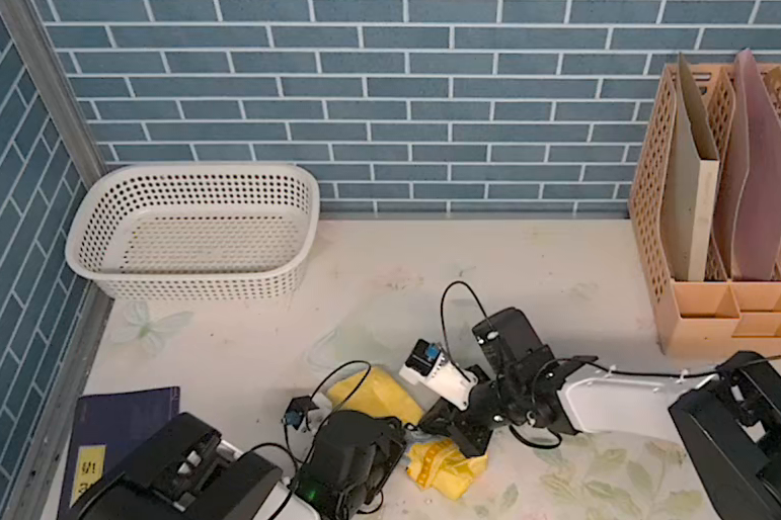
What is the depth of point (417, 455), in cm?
92.0
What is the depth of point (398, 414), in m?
0.975
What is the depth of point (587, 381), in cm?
72.2
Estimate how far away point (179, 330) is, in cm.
108.7
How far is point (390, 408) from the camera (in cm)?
97.6
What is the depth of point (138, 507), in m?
0.504
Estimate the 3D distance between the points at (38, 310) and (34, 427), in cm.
16.3
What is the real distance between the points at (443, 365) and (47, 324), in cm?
59.1
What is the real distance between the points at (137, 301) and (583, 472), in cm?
69.0
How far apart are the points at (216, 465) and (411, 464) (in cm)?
38.6
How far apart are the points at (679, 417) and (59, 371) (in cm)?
91.3
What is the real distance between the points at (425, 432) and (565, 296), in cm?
31.4
